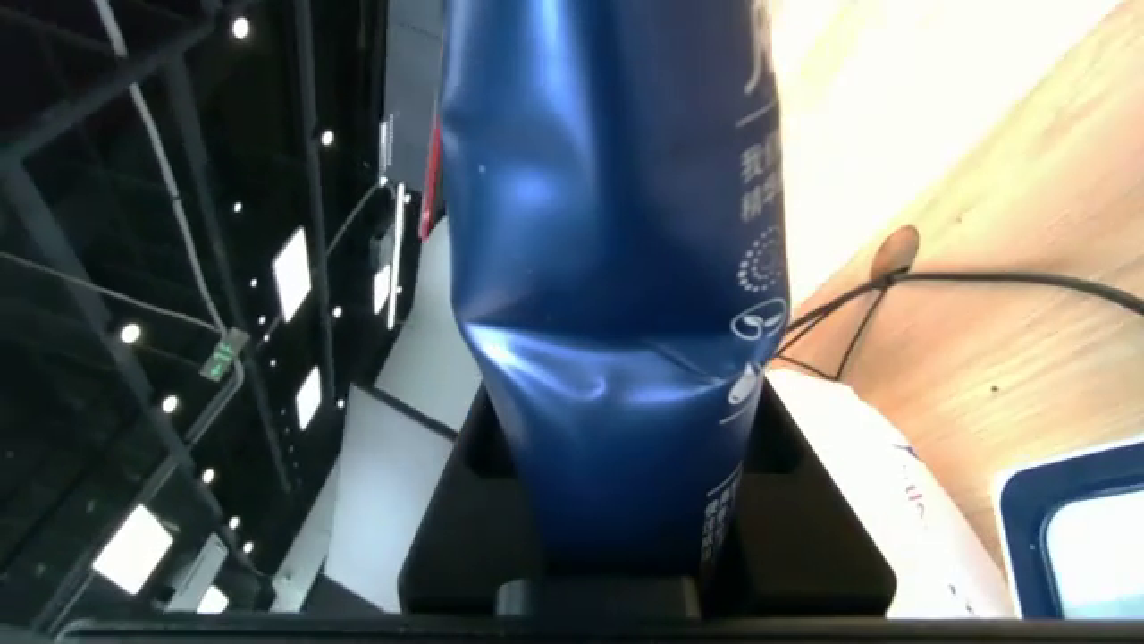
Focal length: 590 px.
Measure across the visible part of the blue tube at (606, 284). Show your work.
Physical size ≈ 3.3 cm
Opposite edges: (453, 294), (785, 274)
Size in the image = √((785 - 453)² + (294 - 274)²) = 333 px
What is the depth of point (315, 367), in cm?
448.4
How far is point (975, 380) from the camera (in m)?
0.319
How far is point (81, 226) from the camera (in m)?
2.668
